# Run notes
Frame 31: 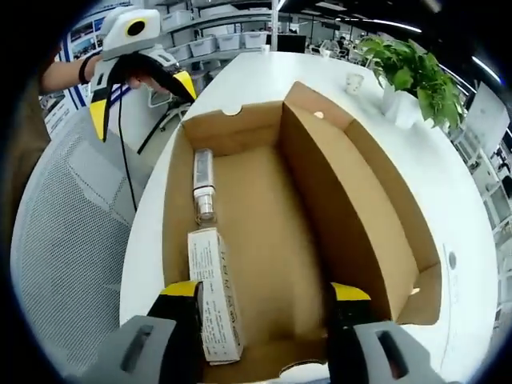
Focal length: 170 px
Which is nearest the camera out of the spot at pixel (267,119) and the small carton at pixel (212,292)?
the small carton at pixel (212,292)
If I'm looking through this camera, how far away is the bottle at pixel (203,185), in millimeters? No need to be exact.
208 mm
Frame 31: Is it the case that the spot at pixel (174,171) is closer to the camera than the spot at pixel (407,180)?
yes
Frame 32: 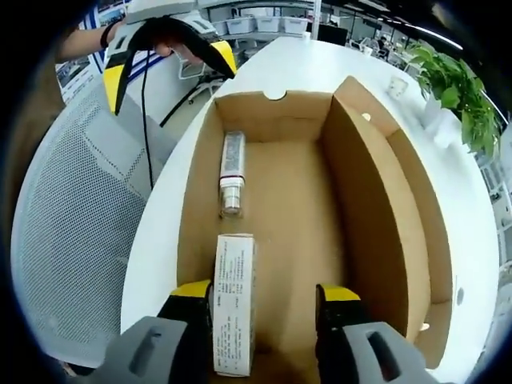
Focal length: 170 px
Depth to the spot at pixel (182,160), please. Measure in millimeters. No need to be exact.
238 mm
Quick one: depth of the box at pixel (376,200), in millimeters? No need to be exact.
125 mm
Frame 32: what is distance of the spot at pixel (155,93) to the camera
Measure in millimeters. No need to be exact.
1174 mm
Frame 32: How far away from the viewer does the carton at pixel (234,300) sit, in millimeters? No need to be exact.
102 mm
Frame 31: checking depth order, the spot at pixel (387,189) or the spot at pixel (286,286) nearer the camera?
the spot at pixel (286,286)
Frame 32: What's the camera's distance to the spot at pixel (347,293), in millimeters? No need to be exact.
83 mm
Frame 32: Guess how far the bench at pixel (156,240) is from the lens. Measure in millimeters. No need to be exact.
185 mm
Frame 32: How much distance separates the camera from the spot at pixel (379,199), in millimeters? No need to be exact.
121 mm
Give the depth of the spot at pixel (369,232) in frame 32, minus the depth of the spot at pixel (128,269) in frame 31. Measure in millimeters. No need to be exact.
-39 mm
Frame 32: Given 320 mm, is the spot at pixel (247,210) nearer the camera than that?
yes
